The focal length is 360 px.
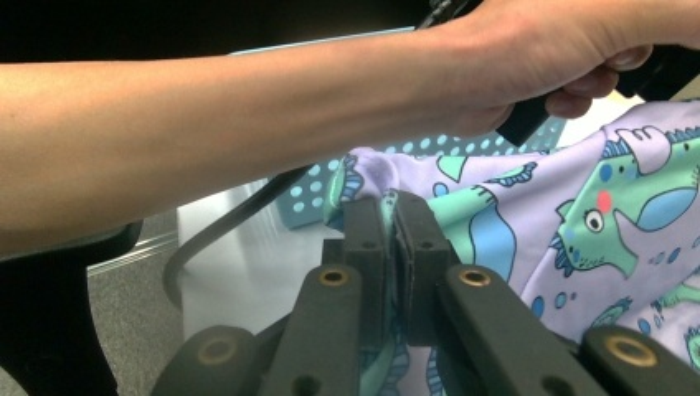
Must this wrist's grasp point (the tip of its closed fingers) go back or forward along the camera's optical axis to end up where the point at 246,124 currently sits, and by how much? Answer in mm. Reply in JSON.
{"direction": "forward", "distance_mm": 35}

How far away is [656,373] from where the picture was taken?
0.165 feet

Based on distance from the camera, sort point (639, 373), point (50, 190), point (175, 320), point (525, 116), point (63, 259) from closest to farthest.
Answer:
point (639, 373)
point (50, 190)
point (525, 116)
point (63, 259)
point (175, 320)

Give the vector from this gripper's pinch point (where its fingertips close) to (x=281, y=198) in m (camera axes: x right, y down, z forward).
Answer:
(-0.060, -0.005, 0.158)

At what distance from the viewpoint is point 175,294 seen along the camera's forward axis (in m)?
0.259

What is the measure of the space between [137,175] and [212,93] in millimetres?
46

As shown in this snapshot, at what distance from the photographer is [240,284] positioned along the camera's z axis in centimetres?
25.5

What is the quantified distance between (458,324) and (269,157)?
11.6 cm

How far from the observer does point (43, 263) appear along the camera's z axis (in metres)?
0.231

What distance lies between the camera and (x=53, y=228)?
0.487 ft

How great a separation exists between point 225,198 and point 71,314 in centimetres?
15.5

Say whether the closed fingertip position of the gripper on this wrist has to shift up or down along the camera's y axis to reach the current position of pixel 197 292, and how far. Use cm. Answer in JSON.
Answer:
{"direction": "down", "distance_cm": 6.1}

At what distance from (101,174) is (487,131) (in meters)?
0.181

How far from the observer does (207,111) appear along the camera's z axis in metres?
0.142

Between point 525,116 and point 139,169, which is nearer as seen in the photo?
point 139,169

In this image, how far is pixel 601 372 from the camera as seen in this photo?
0.053 metres

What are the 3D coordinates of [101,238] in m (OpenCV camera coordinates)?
(-0.166, 0.028, 0.238)

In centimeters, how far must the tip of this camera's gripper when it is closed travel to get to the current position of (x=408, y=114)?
7.0

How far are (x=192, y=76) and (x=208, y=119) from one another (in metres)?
0.018

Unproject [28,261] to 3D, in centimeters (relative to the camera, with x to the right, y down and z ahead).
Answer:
(-20.4, 4.1, 22.6)

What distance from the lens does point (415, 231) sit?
0.081 meters

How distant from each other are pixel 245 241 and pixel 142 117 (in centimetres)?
16.2

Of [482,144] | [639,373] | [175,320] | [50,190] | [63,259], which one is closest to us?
[639,373]

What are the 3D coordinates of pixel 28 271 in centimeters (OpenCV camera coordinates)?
(-20.9, 4.8, 23.2)

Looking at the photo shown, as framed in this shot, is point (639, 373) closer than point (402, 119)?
Yes

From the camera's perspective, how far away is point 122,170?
0.143m

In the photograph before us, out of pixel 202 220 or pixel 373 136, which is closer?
pixel 373 136
